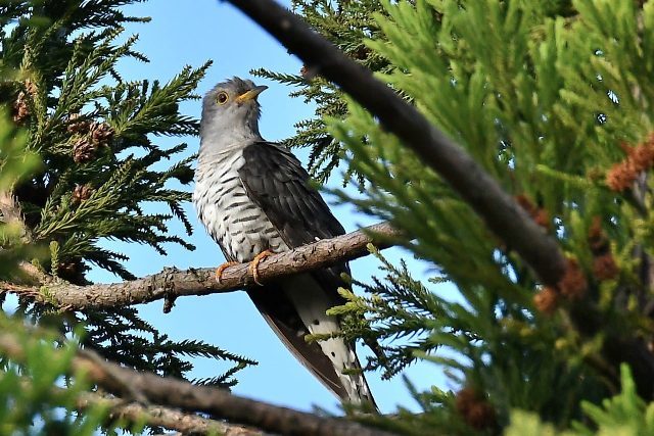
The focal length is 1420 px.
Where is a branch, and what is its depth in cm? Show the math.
Position in the image: (205, 278)
Opposite edges: (0, 287), (395, 241)
Span in the image = √((395 - 0)² + (287 - 241)²) = 398 px
Actual span ≈ 32.4 cm
Depth = focal length × actual span / span in the image = 1420 × 32.4 / 398 = 115.6 cm
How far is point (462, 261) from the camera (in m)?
0.74
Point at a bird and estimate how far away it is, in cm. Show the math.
Position in the image: (272, 224)
Opposite edges: (214, 89), (348, 401)
Span in the image = √((348 - 214)² + (401 - 89)²) = 340 px
Actual span ≈ 34.7 cm
Depth = focal length × actual span / span in the image = 1420 × 34.7 / 340 = 144.9 cm
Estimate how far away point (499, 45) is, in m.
0.77
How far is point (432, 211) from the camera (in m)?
0.75
